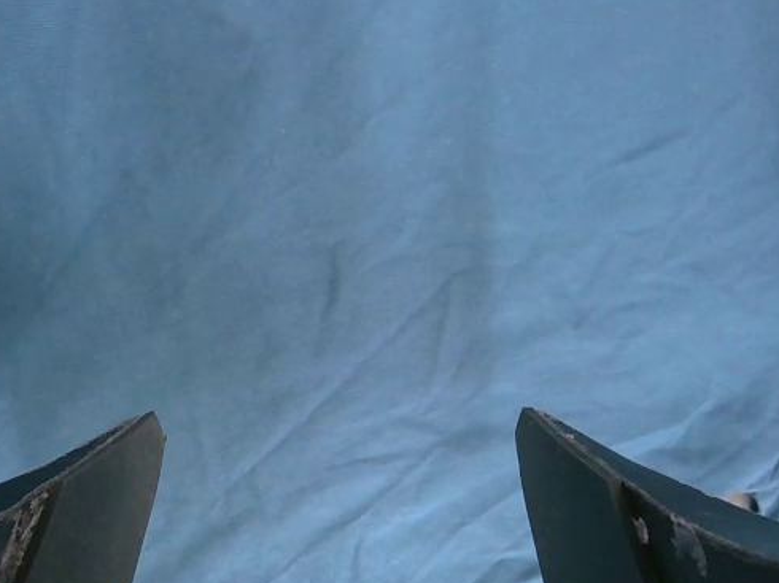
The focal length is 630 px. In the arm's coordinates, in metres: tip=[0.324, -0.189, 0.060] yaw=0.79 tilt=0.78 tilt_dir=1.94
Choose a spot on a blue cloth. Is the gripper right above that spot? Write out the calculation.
Blue cloth: pixel (326, 218)
Where the gripper would land: (281, 386)
Gap right in the picture ≈ 0.015 m
Gap up in the picture ≈ 0.052 m
Picture right, in the arm's axes = (cos(yaw), sin(yaw)) = (cos(0.79), sin(0.79)) = (0.704, 0.710)
Picture up, in the arm's axes = (-sin(yaw), cos(yaw)) = (-0.710, 0.704)
Move = gap right * picture right + gap up * picture up = 0.015 * (0.704, 0.710) + 0.052 * (-0.710, 0.704) = (-0.026, 0.047) m
Target = tip + move = (0.324, -0.189) + (-0.026, 0.047) = (0.298, -0.142) m
Distance to move = sqrt((-0.026)^2 + 0.047^2) = 0.054 m
Lined up (within 0.02 m)? 0.054 >= 0.02, so no
